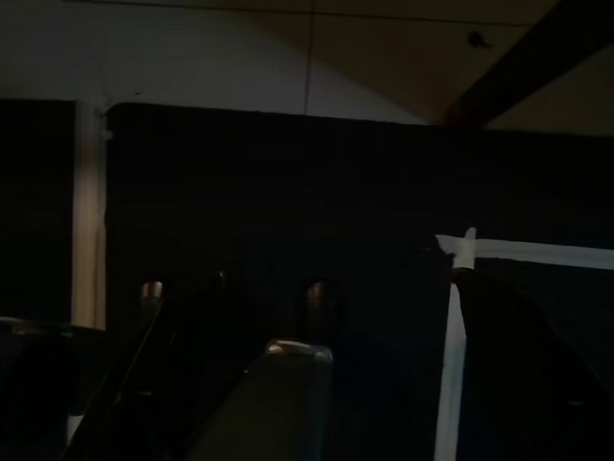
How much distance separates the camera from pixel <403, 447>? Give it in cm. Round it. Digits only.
67

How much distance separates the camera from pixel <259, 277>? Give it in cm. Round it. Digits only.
68

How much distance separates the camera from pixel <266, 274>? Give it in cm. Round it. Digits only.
68

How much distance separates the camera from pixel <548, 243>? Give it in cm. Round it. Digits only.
66

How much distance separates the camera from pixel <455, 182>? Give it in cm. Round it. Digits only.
67

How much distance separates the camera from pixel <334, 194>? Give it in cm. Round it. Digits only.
67

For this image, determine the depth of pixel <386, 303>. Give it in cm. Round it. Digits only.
67

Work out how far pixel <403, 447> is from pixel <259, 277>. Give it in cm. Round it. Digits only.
39

